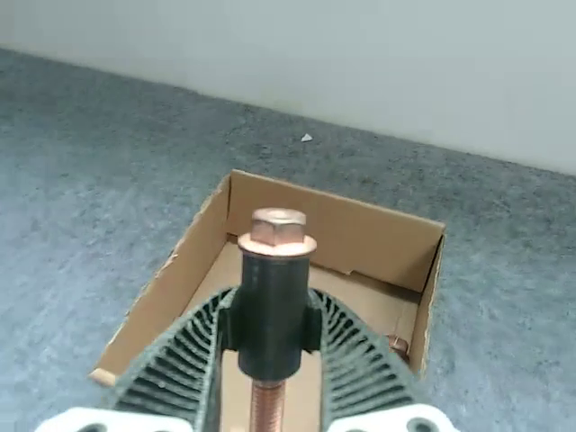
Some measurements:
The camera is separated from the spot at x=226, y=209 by 11.7 inches.
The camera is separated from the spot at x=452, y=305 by 11.0 inches.
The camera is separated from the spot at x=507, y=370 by 9.8 inches.
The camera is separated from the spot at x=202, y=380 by 3.4 inches.
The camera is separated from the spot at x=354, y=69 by 14.7 inches.
